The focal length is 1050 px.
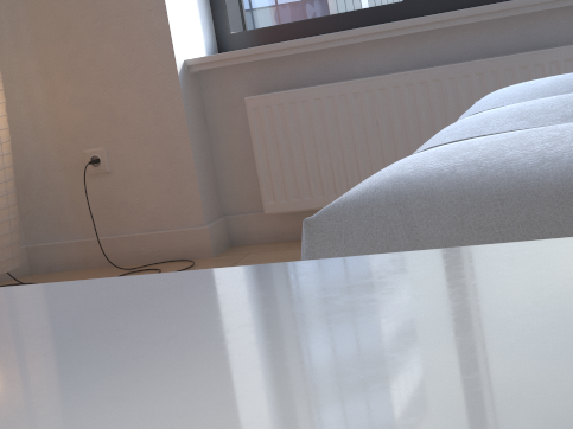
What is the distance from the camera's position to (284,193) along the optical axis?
3.12m

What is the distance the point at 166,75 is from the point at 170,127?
0.16 metres

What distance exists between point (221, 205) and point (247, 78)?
410 mm

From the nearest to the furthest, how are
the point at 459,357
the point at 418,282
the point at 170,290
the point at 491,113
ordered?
the point at 459,357
the point at 418,282
the point at 170,290
the point at 491,113

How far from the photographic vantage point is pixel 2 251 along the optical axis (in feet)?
9.51

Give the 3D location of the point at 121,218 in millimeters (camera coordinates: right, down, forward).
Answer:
(-516, 13, 3266)

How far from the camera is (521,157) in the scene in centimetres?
113

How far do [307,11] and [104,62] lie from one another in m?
0.70

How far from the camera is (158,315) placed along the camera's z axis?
0.62 meters

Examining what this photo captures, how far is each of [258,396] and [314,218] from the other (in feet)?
2.25

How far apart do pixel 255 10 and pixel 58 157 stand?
32.1 inches

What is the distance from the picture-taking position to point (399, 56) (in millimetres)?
3043

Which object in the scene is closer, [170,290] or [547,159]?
[170,290]

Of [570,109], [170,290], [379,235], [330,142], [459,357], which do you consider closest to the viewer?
[459,357]

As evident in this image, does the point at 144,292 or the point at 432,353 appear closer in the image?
the point at 432,353

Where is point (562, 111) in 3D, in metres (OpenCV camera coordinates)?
(0.38, -0.14, 1.48)

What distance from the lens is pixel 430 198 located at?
43.1 inches

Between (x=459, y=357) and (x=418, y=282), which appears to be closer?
(x=459, y=357)

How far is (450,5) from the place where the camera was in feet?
10.4

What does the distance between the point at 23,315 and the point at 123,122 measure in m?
2.56

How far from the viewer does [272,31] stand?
3344mm

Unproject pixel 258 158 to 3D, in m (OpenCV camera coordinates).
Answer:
(-0.09, -0.17, 3.12)

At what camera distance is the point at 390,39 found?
304 cm
